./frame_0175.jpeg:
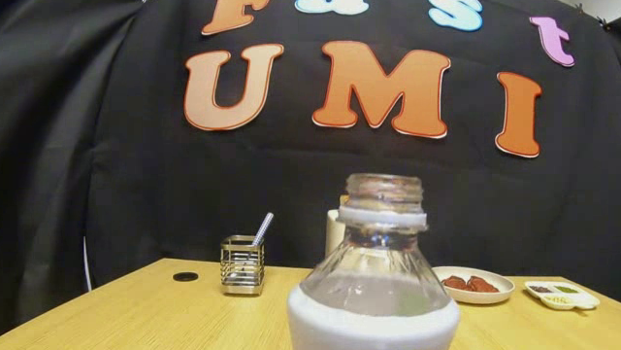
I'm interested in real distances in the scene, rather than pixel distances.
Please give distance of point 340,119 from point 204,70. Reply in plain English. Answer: It's about 442 millimetres.
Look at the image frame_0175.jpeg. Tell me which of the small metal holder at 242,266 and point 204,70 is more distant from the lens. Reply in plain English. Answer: Point 204,70, I'd say.
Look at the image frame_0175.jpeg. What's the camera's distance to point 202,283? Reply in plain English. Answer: About 514 millimetres.
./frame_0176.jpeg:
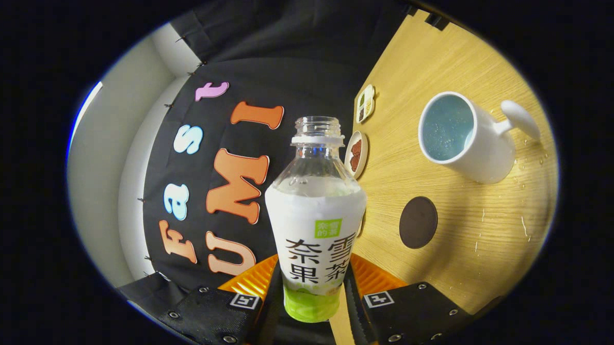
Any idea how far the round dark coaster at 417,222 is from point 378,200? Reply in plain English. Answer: About 161 millimetres apart.
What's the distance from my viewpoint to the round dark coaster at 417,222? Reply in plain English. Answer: 250 millimetres or so.
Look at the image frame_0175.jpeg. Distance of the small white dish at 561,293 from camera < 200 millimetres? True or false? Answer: False.
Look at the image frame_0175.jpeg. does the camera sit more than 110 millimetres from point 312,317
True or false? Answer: False.
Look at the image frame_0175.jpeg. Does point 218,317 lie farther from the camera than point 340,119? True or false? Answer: False.
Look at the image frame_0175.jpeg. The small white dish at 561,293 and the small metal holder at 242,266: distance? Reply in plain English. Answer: They're about 625 millimetres apart.
